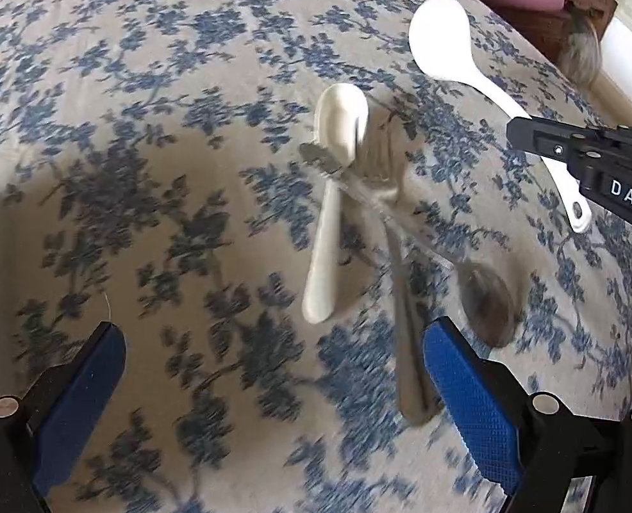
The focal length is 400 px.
i need the depth for the blue floral cloth at column 147, row 49 -> 10.8 in.
Of the metal fork at column 388, row 177 and the metal spoon at column 488, row 302, which lies nearer to the camera? -> The metal spoon.
What distance separates the small white spoon at column 333, row 189 from the camera? -> 9.0 in.
The spot at column 306, row 297 is how far from the camera? -> 7.6 in.
Along the viewing direction, how far away is the spot at column 256, row 348? -> 7.1 in.
distance from the small white spoon at column 333, row 189 to the metal fork at column 388, row 177? -> 1.5 in.
So how far is the blue floral cloth at column 147, row 49 from the spot at column 240, row 45? -> 3.2 in.
Which sits in front relative to the camera, the spot at column 407, row 493 or the spot at column 515, row 177? -> The spot at column 407, row 493.
